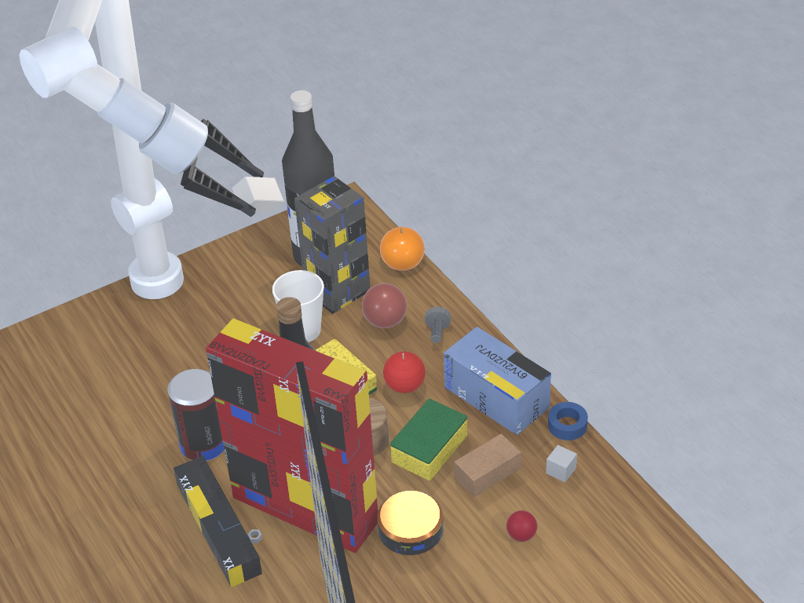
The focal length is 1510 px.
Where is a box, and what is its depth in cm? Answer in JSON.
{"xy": [334, 241], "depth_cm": 217.7}
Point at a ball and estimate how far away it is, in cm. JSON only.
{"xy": [521, 525], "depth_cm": 191.9}
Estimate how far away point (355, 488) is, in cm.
186.7
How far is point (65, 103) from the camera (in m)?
4.11
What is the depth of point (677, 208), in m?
3.69
